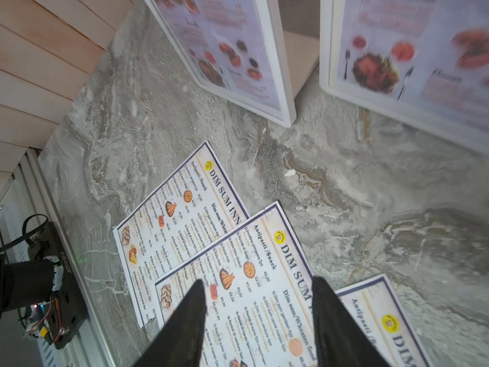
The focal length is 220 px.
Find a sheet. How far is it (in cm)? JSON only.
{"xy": [188, 213], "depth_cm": 30.3}
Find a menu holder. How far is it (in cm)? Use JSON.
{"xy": [457, 50], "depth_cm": 15.2}
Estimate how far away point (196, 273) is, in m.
0.280
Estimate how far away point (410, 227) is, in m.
0.202
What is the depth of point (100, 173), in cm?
39.6
